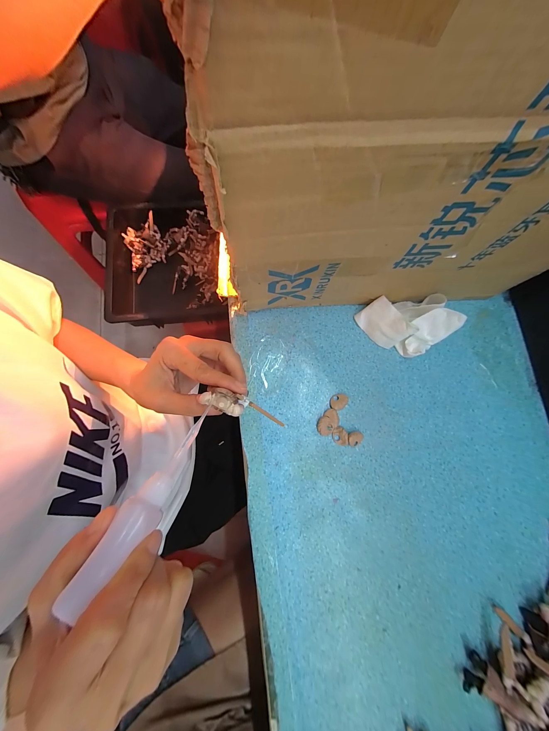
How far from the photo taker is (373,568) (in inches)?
11.40

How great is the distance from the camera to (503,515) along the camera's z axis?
0.988ft

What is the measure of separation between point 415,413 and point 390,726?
0.338m

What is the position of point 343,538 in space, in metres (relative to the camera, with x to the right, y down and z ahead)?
(0.084, 0.211, 0.295)

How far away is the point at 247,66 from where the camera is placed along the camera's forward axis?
0.099 meters

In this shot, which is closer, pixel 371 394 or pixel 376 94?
pixel 376 94

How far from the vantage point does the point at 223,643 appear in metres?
0.459

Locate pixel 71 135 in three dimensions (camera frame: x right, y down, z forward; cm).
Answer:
(-41.5, -47.2, 49.6)

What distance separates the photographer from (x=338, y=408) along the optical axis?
0.312 m

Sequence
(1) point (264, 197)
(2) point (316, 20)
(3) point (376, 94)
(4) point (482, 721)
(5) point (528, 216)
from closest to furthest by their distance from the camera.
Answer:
(2) point (316, 20)
(3) point (376, 94)
(1) point (264, 197)
(5) point (528, 216)
(4) point (482, 721)

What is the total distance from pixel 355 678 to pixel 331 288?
1.445ft

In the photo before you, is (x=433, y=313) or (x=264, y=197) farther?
(x=433, y=313)

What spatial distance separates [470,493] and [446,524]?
50mm

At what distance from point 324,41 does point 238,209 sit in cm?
8.0

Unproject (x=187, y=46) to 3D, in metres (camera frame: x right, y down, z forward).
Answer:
(-0.033, -0.123, 0.093)

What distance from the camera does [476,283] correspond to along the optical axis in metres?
0.308

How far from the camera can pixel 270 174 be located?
0.456ft

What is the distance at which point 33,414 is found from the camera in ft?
0.637

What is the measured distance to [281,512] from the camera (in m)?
0.300

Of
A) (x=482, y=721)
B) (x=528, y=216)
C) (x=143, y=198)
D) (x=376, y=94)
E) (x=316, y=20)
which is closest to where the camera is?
(x=316, y=20)

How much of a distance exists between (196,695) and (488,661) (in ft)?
1.510

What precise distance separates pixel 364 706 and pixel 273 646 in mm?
114

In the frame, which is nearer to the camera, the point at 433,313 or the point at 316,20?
the point at 316,20
